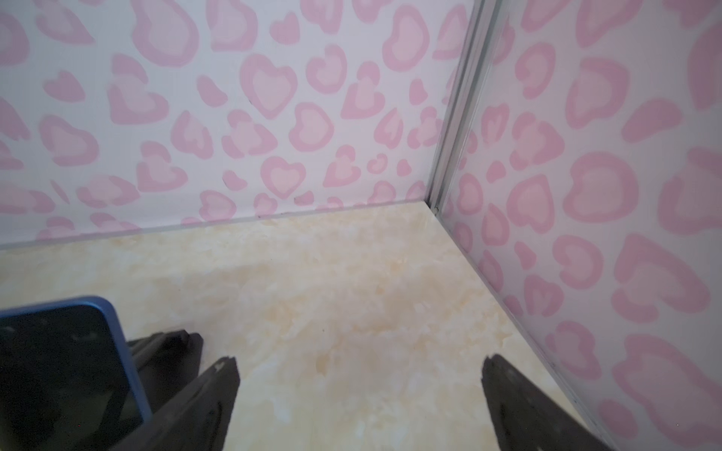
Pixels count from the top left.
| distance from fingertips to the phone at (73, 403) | 18.2 centimeters |
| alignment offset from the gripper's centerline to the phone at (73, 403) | left by 16.7 centimeters, then down by 6.7 centimeters |
